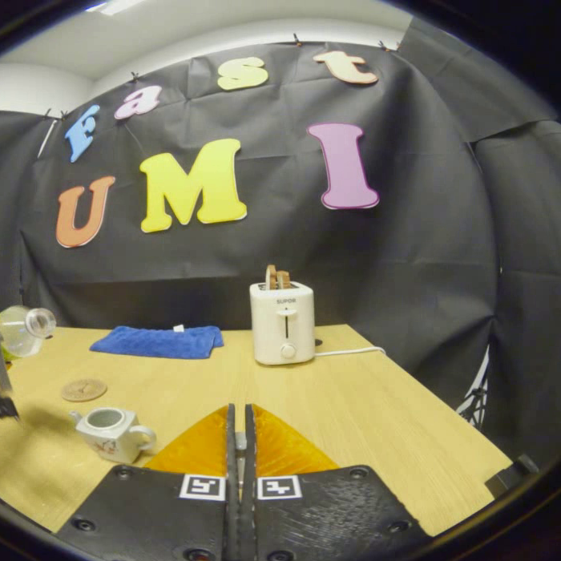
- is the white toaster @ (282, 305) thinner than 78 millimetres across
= No.
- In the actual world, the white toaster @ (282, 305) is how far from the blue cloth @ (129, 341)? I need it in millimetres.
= 434
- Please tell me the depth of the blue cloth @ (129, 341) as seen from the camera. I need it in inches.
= 25.0
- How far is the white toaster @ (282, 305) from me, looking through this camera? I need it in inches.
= 18.5
